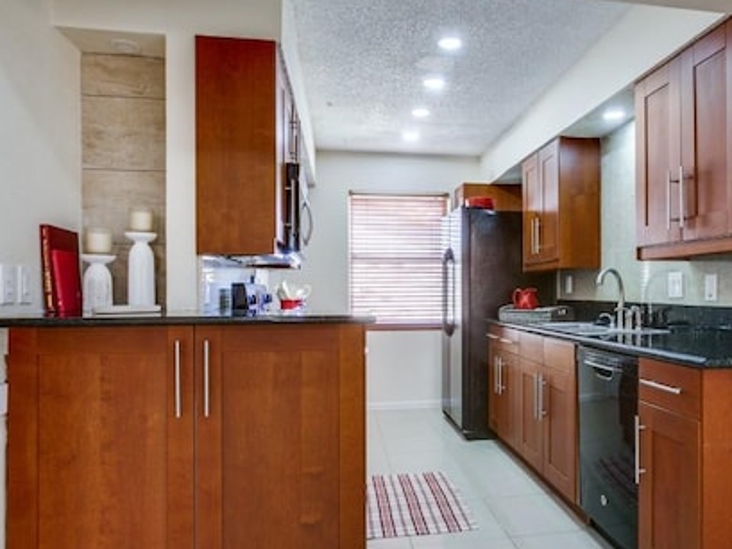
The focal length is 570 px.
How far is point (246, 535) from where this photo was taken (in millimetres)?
2003

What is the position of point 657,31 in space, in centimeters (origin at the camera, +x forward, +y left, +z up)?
(252, -134, 112)

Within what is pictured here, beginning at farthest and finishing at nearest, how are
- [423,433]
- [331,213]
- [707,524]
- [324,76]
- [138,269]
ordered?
[331,213] > [423,433] > [324,76] > [138,269] > [707,524]

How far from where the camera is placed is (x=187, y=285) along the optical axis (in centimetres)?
253

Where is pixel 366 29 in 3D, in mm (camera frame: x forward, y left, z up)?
(3126, -17, 1299)

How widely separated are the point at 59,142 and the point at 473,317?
119 inches

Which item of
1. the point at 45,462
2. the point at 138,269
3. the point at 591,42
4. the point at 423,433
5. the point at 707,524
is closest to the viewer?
the point at 707,524

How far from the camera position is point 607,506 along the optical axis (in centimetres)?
237

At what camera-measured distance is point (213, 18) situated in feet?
8.39

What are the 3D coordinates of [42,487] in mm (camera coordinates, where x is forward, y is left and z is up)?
(1980, 1028, -691)

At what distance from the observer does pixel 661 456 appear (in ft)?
6.30

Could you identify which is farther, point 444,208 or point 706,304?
point 444,208

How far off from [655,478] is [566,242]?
80.1 inches

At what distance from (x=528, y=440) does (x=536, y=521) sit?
0.71 meters

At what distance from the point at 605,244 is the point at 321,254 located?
275 centimetres

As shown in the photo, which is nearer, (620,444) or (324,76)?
(620,444)

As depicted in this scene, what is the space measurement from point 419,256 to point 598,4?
10.6ft

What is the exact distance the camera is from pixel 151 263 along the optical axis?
2.49 m

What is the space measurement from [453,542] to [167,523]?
129cm

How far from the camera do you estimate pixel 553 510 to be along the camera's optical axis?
2888mm

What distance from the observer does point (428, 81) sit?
12.5 feet

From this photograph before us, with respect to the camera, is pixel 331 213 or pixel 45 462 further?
pixel 331 213

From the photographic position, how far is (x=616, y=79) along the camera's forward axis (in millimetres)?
2889
